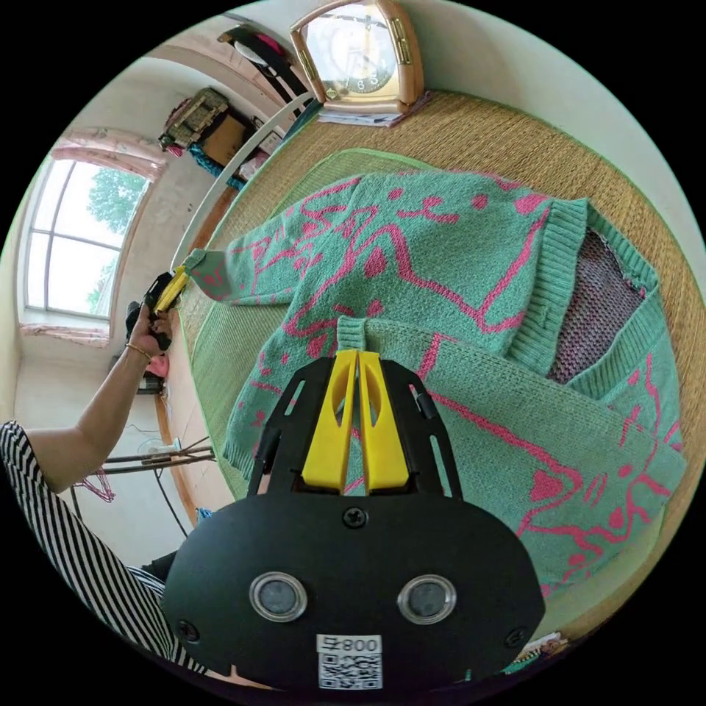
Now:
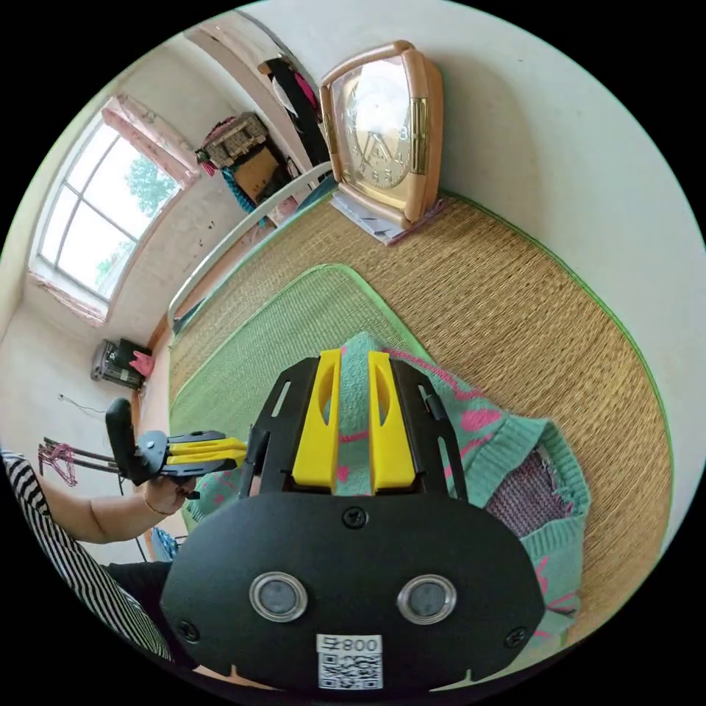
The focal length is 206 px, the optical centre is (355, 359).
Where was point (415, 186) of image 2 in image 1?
[405, 73]
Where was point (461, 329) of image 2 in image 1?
[482, 159]
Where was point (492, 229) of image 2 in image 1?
[480, 105]
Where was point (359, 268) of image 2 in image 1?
[368, 146]
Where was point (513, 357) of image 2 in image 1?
[535, 174]
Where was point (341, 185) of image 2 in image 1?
[326, 104]
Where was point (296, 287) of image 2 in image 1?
[306, 180]
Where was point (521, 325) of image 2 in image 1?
[530, 154]
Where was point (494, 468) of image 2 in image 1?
[564, 247]
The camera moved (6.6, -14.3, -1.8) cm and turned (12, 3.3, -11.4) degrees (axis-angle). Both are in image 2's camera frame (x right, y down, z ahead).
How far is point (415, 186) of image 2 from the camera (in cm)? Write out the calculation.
In image 1: (405, 73)
Lens distortion: too large to triangulate
Estimated depth ≈ 21.7 cm
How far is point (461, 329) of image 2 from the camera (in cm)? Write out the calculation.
In image 1: (482, 159)
Lens distortion: too large to triangulate
Estimated depth ≈ 22.9 cm
